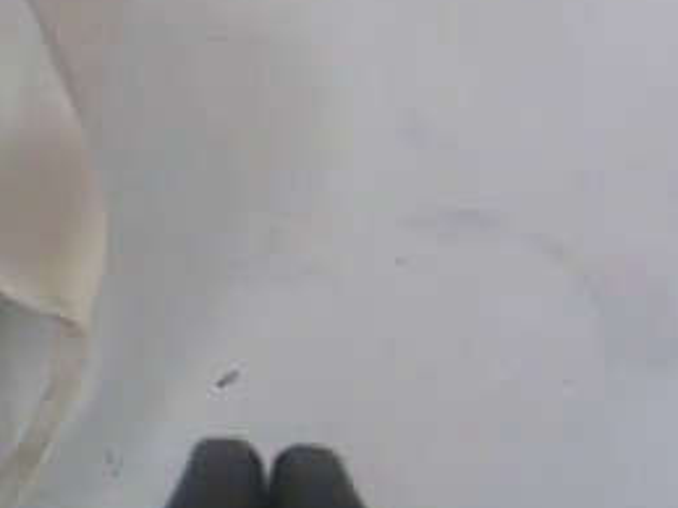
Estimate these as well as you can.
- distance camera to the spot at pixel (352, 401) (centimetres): 35
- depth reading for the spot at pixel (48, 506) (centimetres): 31
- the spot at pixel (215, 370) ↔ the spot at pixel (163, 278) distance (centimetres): 4
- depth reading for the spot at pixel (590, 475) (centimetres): 34
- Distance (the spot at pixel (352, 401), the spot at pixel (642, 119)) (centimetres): 19
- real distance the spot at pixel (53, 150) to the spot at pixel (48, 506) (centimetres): 9
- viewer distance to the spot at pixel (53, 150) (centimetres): 32
